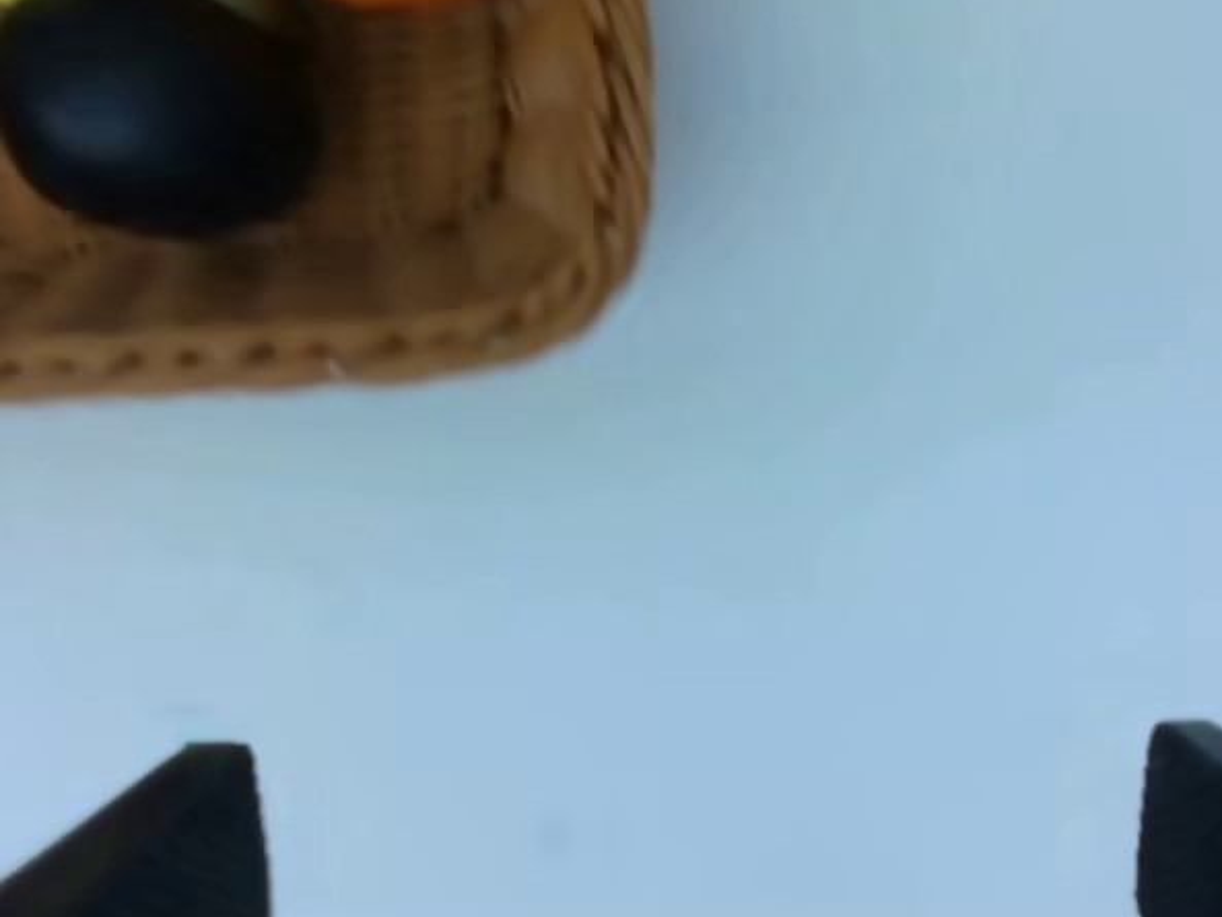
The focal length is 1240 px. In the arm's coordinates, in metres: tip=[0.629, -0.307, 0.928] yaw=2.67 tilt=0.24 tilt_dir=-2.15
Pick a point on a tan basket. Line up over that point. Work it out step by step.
Tan basket: pixel (501, 174)
Spot straight below the gripper: (648, 471)
Error right in the picture: about -0.036 m
Error up in the picture: about 0.077 m
Picture right, in the arm's axes = (cos(yaw), sin(yaw)) = (cos(2.67), sin(2.67)) = (-0.891, 0.454)
Picture up, in the arm's axes = (-sin(yaw), cos(yaw)) = (-0.454, -0.891)
Move = error right * picture right + error up * picture up = -0.036 * (-0.891, 0.454) + 0.077 * (-0.454, -0.891) = (-0.003, -0.085) m
Goal = tip + move = (0.629, -0.307) + (-0.003, -0.085) = (0.626, -0.392) m
Distance to move = sqrt((-0.003)^2 + (-0.085)^2) = 0.085 m
Lined up to begin with (within 0.02 m)? 0.085 >= 0.02, so no
